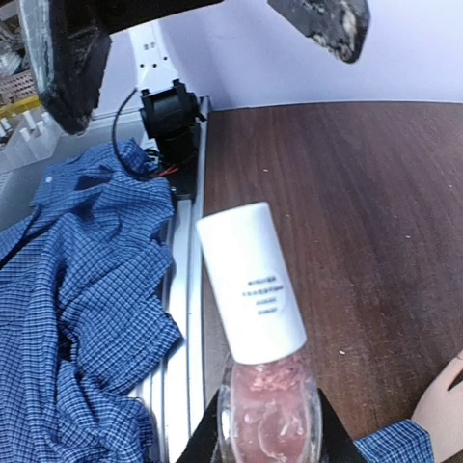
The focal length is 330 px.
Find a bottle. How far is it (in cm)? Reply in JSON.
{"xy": [270, 419], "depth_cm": 5.8}
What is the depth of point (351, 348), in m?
0.346
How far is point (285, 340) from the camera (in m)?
0.061
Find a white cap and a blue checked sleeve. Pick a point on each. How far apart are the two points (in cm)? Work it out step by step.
White cap: at (244, 259), depth ≈ 6.0 cm
Blue checked sleeve: at (403, 443), depth ≈ 23.0 cm
Difference in the image plane ≈ 22.5 cm
Depth difference = 23.0 - 6.0 = 17.0 cm
Straight-line distance = √(difference in the image plane² + depth difference²) = √(22.5² + 17.0²) = 28.2 cm
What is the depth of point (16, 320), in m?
0.355
